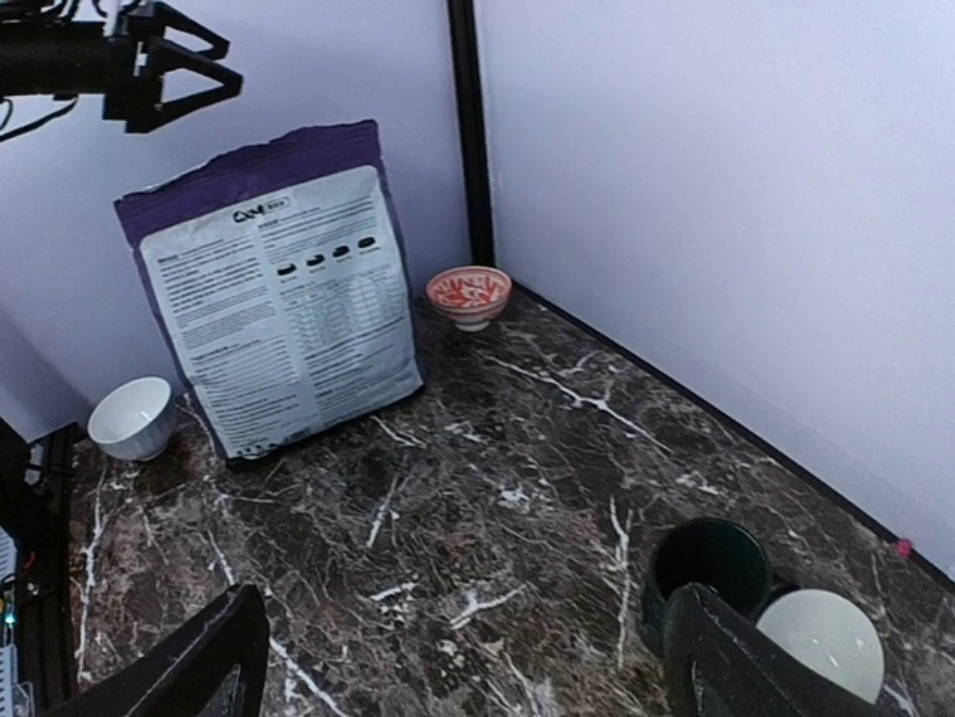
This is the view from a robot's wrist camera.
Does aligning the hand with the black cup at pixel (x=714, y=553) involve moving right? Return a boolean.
True
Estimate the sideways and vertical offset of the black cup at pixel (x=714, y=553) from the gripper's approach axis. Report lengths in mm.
Right: 187 mm / down: 187 mm
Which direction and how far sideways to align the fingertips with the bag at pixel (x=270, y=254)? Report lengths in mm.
Left: 179 mm
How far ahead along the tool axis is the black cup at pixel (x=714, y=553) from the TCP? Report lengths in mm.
~177 mm
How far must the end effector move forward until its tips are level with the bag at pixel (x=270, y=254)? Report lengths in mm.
~377 mm
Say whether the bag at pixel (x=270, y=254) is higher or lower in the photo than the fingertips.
Higher
